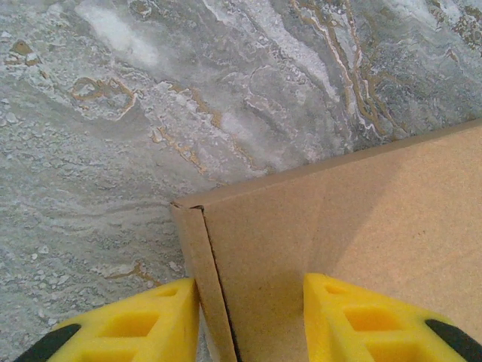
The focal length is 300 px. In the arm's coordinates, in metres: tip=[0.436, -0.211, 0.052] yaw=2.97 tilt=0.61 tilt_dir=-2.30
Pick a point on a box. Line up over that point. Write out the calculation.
Box: at (361, 218)
Where the gripper would land: (248, 292)
Gap right in the picture ≈ 0.038 m
Gap up in the picture ≈ 0.023 m
Picture right, in the arm's axes = (cos(yaw), sin(yaw)) = (cos(2.97), sin(2.97)) = (-0.985, 0.171)
Picture up, in the arm's axes = (-sin(yaw), cos(yaw)) = (-0.171, -0.985)
Move = gap right × picture right + gap up × picture up = 0.038 × (-0.985, 0.171) + 0.023 × (-0.171, -0.985) = (-0.041, -0.016) m
Goal = tip + move = (0.436, -0.211) + (-0.041, -0.016) = (0.395, -0.227) m
Length of the move = √((-0.041)² + (-0.016)²) = 0.044 m
Already lined up (within 0.02 m)? 0.044 ≥ 0.02, so no
